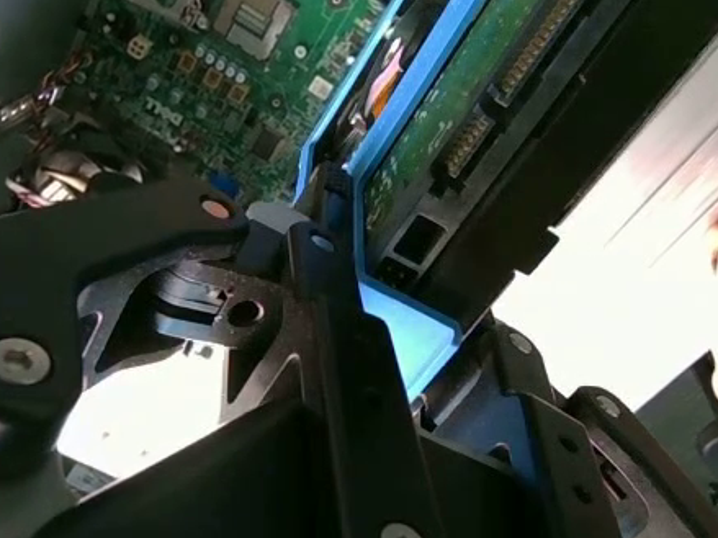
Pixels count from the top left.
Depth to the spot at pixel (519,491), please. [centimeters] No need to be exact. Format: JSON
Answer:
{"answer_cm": 9}
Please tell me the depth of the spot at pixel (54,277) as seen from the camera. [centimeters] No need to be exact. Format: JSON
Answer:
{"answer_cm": 8}
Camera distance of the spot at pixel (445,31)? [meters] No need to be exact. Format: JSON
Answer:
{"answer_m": 0.14}
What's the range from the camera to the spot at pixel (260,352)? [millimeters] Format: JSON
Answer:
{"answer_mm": 114}
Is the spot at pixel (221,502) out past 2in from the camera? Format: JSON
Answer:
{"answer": true}
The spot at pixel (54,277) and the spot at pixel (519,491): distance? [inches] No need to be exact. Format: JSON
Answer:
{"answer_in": 3}
